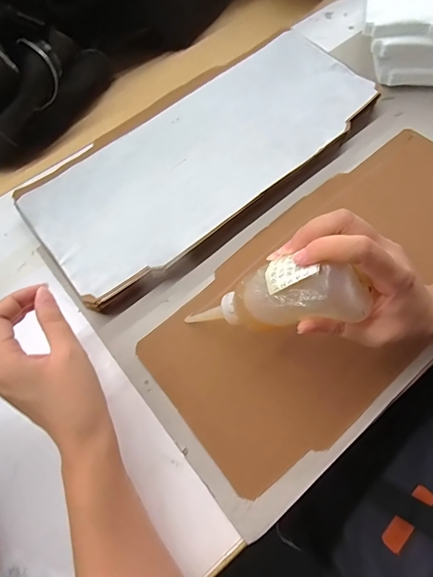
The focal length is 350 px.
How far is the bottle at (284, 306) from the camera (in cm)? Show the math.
Opposite edges: (185, 318), (371, 310)
Real span: about 14.9 cm
Span in the image = sqrt((371 - 185)^2 + (318 - 310)^2) = 186 px
Distance from the camera = focal length * real span / span in the image = 350 * 14.9 / 186 = 28.0 cm
